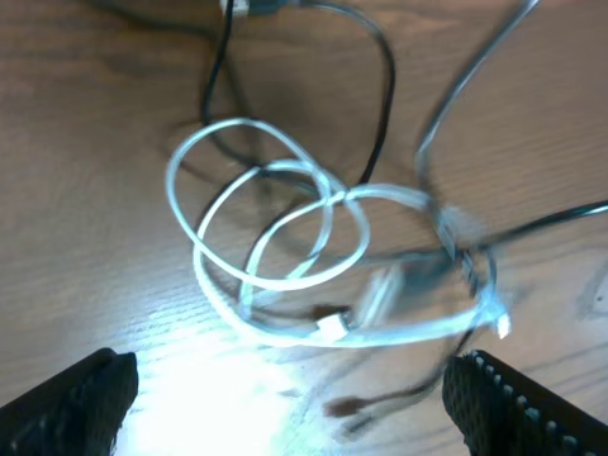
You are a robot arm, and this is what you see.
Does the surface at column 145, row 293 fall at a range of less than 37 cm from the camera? Yes
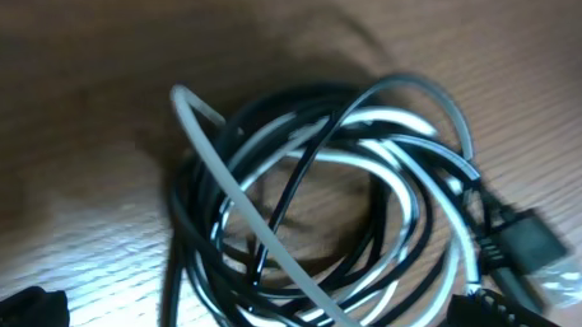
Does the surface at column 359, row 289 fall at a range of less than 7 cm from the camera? No
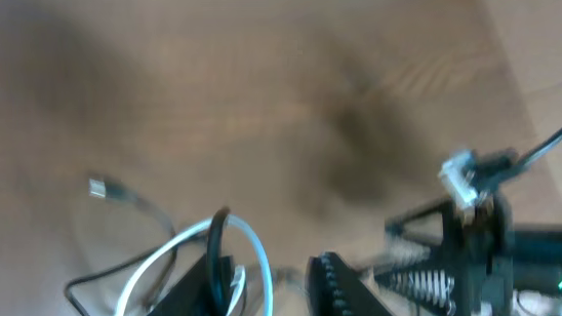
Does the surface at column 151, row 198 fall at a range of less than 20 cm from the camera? No
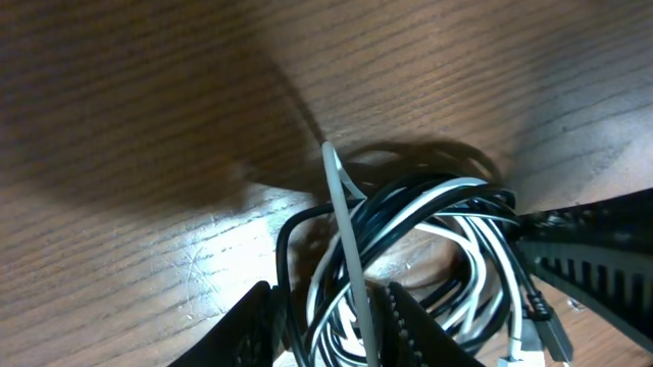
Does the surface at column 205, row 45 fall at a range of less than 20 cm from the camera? Yes
